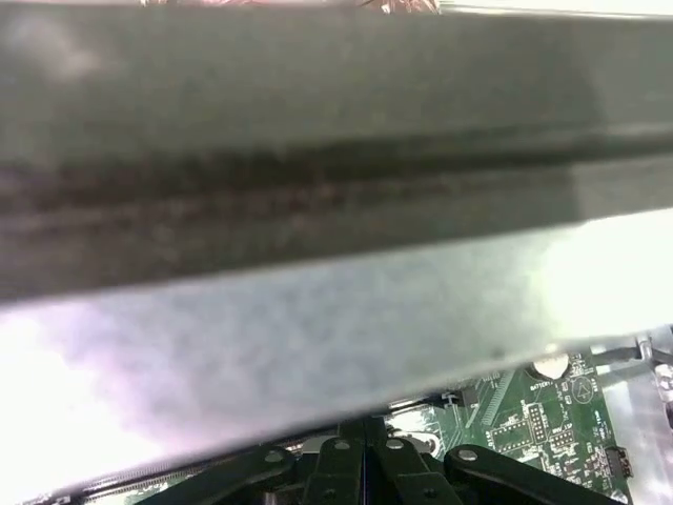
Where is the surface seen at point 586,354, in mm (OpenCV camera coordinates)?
(123, 47, 201)

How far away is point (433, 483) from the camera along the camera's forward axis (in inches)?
3.50

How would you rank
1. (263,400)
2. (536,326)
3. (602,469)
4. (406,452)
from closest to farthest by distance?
(406,452), (263,400), (536,326), (602,469)

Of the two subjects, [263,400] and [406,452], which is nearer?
[406,452]

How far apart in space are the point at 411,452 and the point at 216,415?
0.058 m

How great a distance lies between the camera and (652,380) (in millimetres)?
226

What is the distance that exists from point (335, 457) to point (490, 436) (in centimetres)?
10.5

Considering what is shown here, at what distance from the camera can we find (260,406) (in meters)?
0.127

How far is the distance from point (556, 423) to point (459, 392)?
0.066 meters

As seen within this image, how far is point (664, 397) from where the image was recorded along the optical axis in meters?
0.225

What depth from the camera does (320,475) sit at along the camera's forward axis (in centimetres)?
9.4

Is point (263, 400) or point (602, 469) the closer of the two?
point (263, 400)

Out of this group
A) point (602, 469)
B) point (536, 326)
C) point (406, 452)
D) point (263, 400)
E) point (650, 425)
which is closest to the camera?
point (406, 452)

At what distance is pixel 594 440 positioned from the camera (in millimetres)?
193

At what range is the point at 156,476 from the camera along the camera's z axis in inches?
5.62

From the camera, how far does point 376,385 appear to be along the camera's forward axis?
0.455 ft

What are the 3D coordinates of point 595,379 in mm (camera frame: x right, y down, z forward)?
(127, 59, 200)

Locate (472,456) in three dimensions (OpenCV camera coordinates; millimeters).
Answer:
(34, 49, 103)

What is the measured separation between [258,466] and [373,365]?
5.2 centimetres

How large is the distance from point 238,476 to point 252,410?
0.032 meters

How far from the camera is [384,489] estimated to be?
3.90 inches

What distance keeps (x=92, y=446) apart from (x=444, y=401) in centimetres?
12.2
